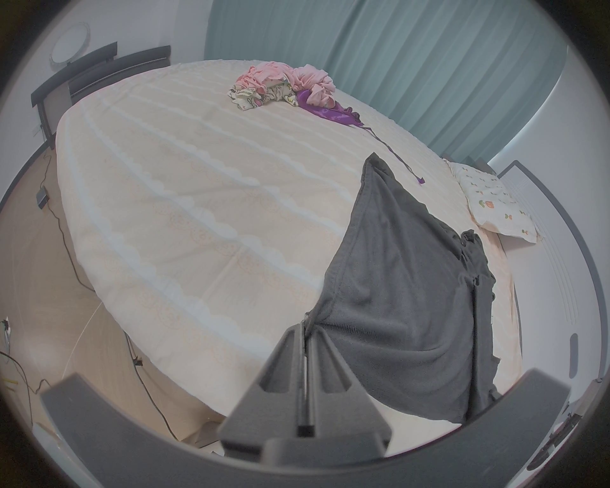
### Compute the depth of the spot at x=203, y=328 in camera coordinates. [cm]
Roughly 11 centimetres.

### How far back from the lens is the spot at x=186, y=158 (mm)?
Roughly 182 millimetres.

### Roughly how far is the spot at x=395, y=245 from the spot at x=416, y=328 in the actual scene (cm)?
Roughly 11 centimetres.

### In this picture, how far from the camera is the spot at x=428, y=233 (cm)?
Roughly 27 centimetres.

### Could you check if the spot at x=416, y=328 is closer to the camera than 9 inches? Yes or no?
Yes.

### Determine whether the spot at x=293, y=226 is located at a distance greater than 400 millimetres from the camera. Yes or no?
No.

